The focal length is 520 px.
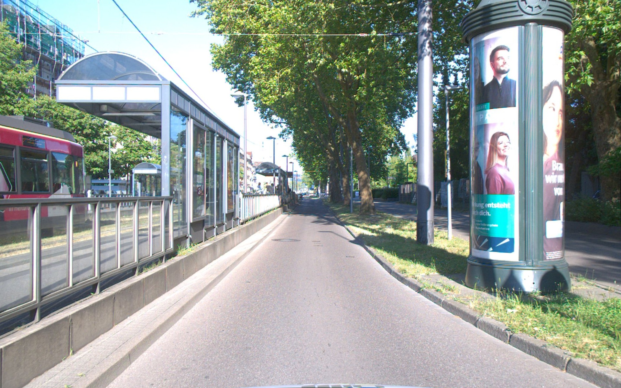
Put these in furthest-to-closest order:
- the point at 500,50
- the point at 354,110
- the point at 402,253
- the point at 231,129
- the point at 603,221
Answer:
the point at 354,110 > the point at 603,221 > the point at 231,129 > the point at 402,253 > the point at 500,50

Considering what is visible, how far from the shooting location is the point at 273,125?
193 feet

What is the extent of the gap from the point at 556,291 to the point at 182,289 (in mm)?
5256

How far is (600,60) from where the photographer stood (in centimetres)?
1676

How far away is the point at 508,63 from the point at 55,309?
22.9 ft

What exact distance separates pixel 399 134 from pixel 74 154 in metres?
44.4

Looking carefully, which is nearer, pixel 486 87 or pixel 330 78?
pixel 486 87

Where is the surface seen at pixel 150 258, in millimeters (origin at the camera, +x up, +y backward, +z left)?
(-872, -7115, 2245)

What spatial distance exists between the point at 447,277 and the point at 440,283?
978mm

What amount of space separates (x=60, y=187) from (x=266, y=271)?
9491 mm

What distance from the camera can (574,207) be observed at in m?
17.0

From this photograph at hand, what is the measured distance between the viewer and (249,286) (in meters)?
8.88

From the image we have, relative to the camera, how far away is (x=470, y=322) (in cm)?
651

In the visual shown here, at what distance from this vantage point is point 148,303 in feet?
21.7

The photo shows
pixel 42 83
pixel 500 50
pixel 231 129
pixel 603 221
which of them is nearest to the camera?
pixel 500 50

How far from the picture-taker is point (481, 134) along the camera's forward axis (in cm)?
852

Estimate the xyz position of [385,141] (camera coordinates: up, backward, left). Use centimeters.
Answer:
(564, -6312, -848)

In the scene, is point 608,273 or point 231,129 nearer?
point 608,273

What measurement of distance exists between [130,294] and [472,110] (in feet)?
20.0

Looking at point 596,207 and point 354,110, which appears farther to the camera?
point 354,110

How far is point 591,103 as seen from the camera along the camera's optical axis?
17015 mm

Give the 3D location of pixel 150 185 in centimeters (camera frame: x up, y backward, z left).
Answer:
(40, -4283, 1354)

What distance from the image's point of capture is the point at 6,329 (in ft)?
12.9
